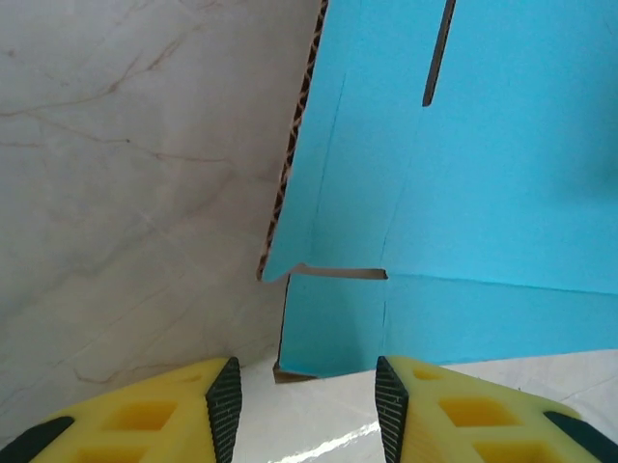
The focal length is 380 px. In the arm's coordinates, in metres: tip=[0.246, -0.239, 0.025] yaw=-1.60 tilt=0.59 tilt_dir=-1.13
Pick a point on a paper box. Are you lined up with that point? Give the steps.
Paper box: at (451, 166)
Where the gripper would land: (294, 364)
Error right in the picture ≈ 0.053 m
Error up in the picture ≈ 0.050 m
Picture right, in the arm's axes = (cos(yaw), sin(yaw)) = (cos(-1.60), sin(-1.60)) = (-0.029, -1.000)
Picture up, in the arm's axes = (-sin(yaw), cos(yaw)) = (1.000, -0.029)
Move = error right · picture right + error up · picture up = 0.053 · (-0.029, -1.000) + 0.050 · (1.000, -0.029) = (0.048, -0.054) m
New position = tip + move = (0.246, -0.239) + (0.048, -0.054) = (0.294, -0.293) m
Distance to move = √(0.048² + (-0.054)²) = 0.072 m
Lined up (within 0.02 m)? 0.072 ≥ 0.02, so no
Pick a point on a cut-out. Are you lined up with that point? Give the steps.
Cut-out: at (432, 76)
Where the gripper would land: (294, 364)
Error right in the picture ≈ 0.043 m
Error up in the picture ≈ 0.074 m
Picture right, in the arm's axes = (cos(yaw), sin(yaw)) = (cos(-1.60), sin(-1.60)) = (-0.029, -1.000)
Picture up, in the arm's axes = (-sin(yaw), cos(yaw)) = (1.000, -0.029)
Move = error right · picture right + error up · picture up = 0.043 · (-0.029, -1.000) + 0.074 · (1.000, -0.029) = (0.073, -0.045) m
New position = tip + move = (0.246, -0.239) + (0.073, -0.045) = (0.319, -0.284) m
Distance to move = √(0.073² + (-0.045)²) = 0.086 m
Lined up (within 0.02 m)? 0.086 ≥ 0.02, so no
